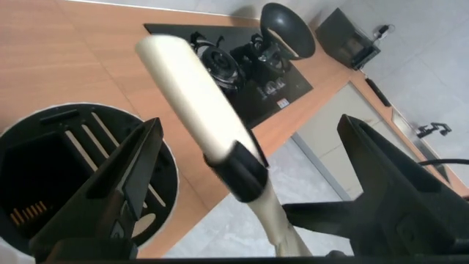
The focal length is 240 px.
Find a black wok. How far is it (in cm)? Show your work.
Pixel: (288, 29)
Edges: (261, 12), (314, 54)
Size in the image = √((314 − 261)² + (54 − 12)²) = 68 px
Physical size ≈ 26.6 cm
Depth = focal length × physical size ÷ size in the image = 240 × 26.6 ÷ 68 = 93.9 cm
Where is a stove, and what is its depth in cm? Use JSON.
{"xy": [242, 81], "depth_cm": 72.4}
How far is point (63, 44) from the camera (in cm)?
47.4
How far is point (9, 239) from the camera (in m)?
0.14
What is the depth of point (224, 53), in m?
0.71
